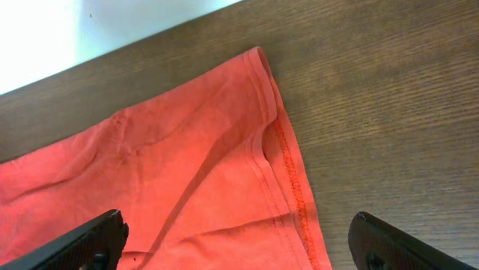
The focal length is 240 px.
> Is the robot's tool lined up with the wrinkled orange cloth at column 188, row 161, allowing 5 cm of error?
No
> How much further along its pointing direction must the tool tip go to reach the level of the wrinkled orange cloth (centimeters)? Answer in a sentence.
The wrinkled orange cloth is 12.5 cm ahead.
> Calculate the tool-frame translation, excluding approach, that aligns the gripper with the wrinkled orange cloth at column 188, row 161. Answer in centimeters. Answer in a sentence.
Go 4.6 cm to the left and 4.7 cm down.
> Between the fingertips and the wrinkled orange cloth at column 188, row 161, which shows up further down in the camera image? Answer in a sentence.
In the camera image, the fingertips appear further down.
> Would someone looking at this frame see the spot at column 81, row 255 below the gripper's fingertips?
Yes.
